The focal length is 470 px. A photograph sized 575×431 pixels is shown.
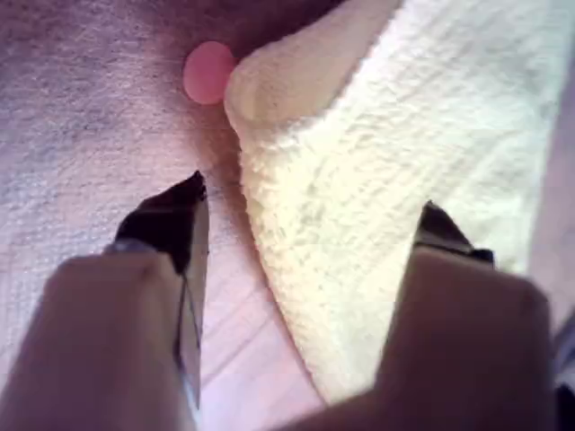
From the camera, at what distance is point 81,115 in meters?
0.08

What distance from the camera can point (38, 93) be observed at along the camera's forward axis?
7.1 centimetres

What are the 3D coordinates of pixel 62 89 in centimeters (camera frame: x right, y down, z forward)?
(-3.2, -2.1, 7.3)

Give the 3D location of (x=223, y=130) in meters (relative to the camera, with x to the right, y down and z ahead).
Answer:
(-0.010, -0.019, 0.098)

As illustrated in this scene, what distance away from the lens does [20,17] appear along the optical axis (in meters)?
0.07

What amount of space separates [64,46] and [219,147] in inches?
1.49

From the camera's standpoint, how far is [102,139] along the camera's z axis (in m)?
0.08

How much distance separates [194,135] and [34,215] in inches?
1.29

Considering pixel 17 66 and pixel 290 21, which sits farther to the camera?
pixel 290 21

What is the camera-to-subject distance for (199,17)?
0.267ft

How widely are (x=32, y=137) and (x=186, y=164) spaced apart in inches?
1.19

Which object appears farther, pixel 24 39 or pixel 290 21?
pixel 290 21

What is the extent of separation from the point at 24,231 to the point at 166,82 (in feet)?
0.12

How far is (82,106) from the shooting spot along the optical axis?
0.251 ft

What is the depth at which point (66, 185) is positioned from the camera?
8.2 centimetres

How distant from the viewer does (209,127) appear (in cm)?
9.5

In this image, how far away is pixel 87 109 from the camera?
7.7 cm

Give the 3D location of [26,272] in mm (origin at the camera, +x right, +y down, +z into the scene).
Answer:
(-44, 9, 86)
